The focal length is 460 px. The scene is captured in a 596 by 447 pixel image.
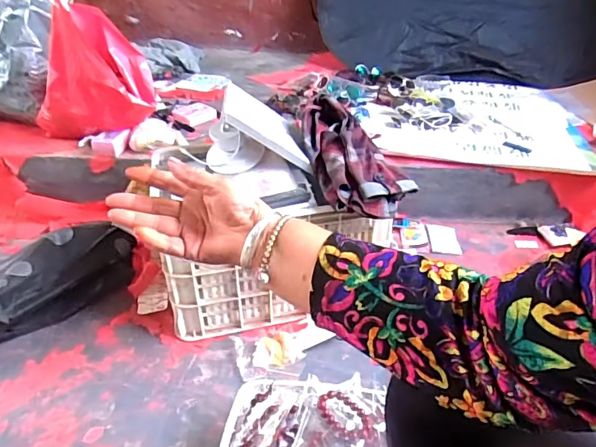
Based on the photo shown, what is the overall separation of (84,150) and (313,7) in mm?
1567

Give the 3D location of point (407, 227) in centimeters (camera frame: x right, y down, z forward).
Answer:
(34.0, 1.2, 138.6)

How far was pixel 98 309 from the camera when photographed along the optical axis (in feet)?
3.708

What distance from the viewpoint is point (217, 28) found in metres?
2.524

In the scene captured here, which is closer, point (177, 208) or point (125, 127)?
point (177, 208)

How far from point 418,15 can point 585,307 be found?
7.125ft

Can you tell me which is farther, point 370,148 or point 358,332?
point 370,148

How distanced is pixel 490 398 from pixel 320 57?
225.4cm

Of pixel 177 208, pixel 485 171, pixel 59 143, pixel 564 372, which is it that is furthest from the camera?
pixel 59 143

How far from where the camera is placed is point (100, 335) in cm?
107.5

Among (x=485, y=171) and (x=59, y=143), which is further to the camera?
(x=59, y=143)

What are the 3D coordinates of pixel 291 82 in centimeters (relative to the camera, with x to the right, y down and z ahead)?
(-2.1, -60.1, 195.2)

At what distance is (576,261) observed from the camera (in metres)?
0.257

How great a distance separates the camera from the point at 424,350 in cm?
35.2

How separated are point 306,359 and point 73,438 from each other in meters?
0.433

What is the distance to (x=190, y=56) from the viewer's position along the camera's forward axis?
2.169 metres

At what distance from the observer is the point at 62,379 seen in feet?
3.212

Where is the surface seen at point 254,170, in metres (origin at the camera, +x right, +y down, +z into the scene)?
(-0.090, -0.116, 1.009)

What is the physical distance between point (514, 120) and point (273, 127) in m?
1.020

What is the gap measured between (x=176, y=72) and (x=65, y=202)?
0.848 m

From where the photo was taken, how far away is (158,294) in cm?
113.2

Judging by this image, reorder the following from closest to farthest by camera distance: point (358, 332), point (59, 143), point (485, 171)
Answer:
1. point (358, 332)
2. point (485, 171)
3. point (59, 143)

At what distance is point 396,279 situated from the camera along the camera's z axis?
0.374 m
